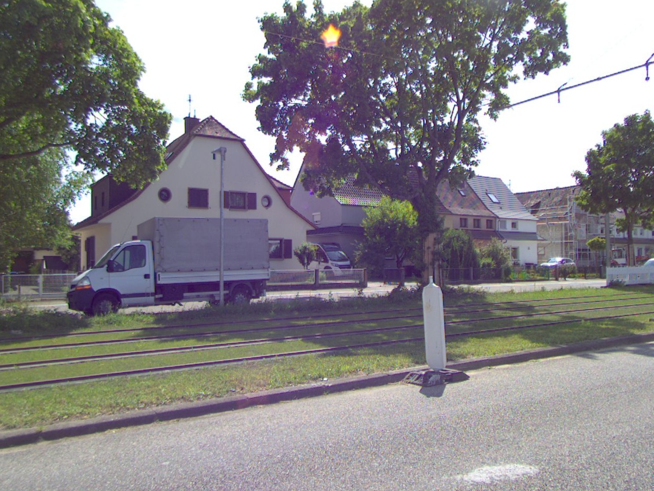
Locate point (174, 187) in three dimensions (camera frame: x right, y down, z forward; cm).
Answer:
(-880, -321, 2896)

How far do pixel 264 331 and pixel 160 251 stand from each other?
5.58 m

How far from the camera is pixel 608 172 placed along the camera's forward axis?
30301mm

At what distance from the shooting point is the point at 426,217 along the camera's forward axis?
21.6 m

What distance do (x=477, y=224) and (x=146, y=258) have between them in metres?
41.5

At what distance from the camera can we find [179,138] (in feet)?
106

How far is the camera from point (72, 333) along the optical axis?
399 inches

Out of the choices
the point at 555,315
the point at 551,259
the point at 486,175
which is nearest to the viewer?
the point at 555,315

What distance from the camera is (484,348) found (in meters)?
8.29

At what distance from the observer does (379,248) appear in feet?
141

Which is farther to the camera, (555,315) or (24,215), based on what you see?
(24,215)

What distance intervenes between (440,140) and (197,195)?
1399 centimetres

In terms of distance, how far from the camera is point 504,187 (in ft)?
191

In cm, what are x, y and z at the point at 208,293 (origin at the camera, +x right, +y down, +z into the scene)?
(-373, 145, 1586)

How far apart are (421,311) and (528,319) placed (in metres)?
6.95

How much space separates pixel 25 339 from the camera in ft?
30.4

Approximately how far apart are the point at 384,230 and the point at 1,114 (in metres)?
28.1

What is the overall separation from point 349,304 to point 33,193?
12965 mm

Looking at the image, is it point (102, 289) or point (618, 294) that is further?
point (618, 294)

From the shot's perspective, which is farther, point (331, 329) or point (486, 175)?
point (486, 175)

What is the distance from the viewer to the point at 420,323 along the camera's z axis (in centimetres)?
690

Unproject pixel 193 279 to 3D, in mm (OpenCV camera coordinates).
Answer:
(-4051, 985, 15181)

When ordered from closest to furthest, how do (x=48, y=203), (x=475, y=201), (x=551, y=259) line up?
(x=48, y=203) < (x=551, y=259) < (x=475, y=201)
